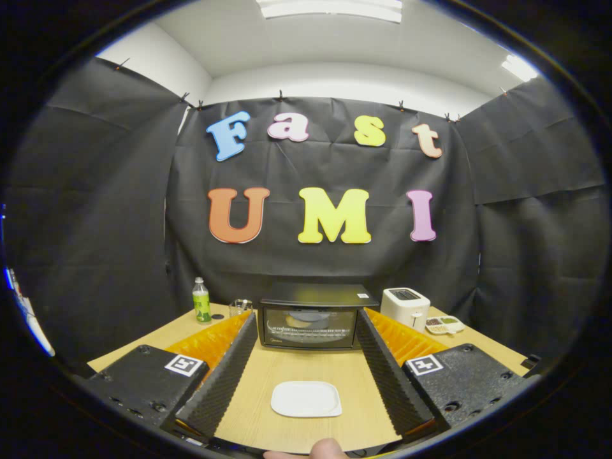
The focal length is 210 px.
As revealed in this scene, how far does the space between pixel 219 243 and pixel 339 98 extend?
1.22m

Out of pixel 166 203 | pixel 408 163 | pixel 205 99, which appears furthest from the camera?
pixel 205 99

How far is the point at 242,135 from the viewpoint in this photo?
0.98 meters

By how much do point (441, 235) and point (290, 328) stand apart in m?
0.92

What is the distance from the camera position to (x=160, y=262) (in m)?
0.83

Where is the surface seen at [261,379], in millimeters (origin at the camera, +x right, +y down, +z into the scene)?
(-107, 405, 344)

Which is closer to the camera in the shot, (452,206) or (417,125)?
(452,206)

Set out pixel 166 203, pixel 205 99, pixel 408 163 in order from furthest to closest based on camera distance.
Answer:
pixel 205 99
pixel 408 163
pixel 166 203

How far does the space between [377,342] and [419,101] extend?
1.81 metres

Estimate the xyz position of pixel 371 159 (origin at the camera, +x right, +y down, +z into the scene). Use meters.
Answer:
(0.346, -0.432, 0.994)

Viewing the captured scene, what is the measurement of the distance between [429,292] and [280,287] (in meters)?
0.79

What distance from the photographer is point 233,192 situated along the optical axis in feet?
3.10

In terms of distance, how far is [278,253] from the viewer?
90.5cm

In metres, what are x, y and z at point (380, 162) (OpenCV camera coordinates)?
(0.401, -0.412, 0.996)

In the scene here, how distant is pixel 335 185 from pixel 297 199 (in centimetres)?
20.5

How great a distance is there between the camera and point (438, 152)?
39.00 inches

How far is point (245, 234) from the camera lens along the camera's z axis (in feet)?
3.00

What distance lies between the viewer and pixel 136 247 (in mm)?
689

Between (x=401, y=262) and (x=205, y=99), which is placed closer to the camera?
(x=401, y=262)

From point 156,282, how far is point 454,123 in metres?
2.25

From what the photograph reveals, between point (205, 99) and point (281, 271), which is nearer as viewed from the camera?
point (281, 271)

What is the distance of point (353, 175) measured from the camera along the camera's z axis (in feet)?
3.23

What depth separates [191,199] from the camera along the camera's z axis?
2.961 feet
